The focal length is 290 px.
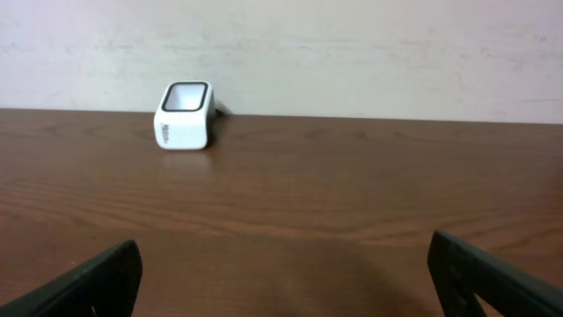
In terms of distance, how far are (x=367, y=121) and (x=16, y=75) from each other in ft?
2.501

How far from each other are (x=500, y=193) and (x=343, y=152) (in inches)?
8.53

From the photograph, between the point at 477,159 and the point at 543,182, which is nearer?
the point at 543,182

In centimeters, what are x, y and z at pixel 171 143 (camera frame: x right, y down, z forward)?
(-17.8, -2.4, 47.4)

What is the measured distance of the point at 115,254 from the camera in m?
0.081

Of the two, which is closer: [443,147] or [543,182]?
[543,182]

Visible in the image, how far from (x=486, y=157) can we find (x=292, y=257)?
37.1cm

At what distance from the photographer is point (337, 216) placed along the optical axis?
34.1 cm

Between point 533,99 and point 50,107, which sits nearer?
point 533,99

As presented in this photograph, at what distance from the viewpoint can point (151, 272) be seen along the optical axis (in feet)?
0.911

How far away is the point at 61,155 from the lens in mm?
476

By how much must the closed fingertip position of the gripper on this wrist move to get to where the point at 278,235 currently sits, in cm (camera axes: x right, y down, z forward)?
(0.0, 5.2, 22.2)

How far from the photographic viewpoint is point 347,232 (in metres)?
0.317

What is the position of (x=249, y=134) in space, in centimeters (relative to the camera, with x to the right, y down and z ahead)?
(-5.5, -4.3, 53.3)

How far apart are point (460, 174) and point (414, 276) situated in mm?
214

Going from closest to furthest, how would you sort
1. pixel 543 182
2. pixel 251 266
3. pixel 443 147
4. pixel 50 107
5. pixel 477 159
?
pixel 251 266
pixel 543 182
pixel 477 159
pixel 443 147
pixel 50 107

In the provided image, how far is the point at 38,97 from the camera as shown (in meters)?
0.643

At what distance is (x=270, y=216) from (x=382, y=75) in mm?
363

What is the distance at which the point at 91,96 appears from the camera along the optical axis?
2.056 feet

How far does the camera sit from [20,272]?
0.920 ft

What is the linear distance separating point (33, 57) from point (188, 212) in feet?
1.803

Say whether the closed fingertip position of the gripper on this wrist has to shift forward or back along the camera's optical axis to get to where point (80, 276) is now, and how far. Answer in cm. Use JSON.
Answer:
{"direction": "back", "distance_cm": 2.5}

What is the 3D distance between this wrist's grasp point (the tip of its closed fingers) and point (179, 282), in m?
0.214

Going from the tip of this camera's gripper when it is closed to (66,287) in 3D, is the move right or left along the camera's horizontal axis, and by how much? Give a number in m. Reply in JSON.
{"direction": "left", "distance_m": 0.049}

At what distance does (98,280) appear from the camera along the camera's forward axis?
72 millimetres

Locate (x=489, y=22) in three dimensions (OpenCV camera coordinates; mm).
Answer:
(356, -228, 477)

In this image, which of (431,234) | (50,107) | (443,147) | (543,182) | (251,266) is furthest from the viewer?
(50,107)
